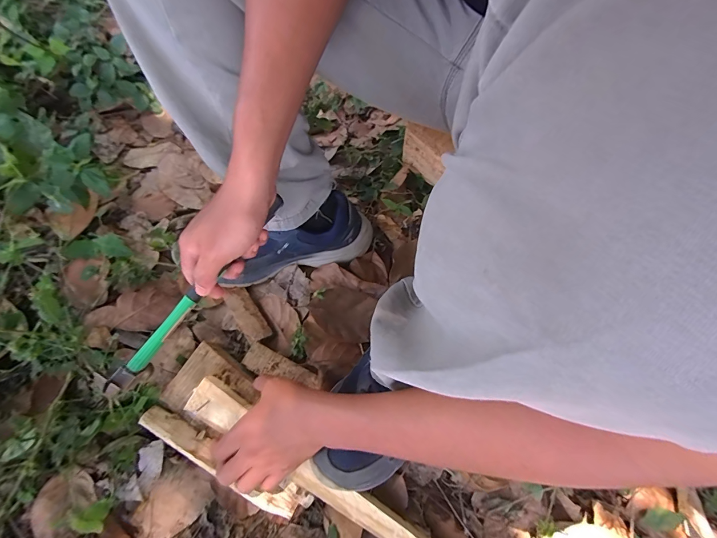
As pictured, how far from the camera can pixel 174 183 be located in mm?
609

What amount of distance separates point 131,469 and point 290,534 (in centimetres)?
20.4

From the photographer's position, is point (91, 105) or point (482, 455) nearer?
point (482, 455)

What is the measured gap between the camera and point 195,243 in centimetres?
31.5

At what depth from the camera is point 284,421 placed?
0.352 m

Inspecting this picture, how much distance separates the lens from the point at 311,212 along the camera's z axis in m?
0.471

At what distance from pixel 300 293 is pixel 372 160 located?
0.949 feet

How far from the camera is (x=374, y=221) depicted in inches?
23.29

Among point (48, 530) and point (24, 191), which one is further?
point (24, 191)

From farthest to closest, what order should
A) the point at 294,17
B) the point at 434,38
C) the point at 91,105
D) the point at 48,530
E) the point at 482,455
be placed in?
1. the point at 91,105
2. the point at 48,530
3. the point at 434,38
4. the point at 294,17
5. the point at 482,455

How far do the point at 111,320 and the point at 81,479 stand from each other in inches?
7.38

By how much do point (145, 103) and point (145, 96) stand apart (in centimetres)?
1.3

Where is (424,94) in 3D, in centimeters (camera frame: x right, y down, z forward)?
(7.4, -19.5, 38.7)

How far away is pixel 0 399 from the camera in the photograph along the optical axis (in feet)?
1.445

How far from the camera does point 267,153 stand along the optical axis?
0.987ft

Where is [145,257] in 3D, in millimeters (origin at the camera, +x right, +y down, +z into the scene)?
(-335, -18, 546)

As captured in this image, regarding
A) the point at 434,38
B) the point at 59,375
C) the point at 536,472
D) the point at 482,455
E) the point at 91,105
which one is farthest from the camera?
the point at 91,105

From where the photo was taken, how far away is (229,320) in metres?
0.513

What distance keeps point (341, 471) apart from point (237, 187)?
29.8 centimetres

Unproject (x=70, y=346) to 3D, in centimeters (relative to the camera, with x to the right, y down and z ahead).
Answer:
(-34.3, 9.3, 41.3)

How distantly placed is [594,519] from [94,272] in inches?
27.87

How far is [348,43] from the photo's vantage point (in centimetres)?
37.2
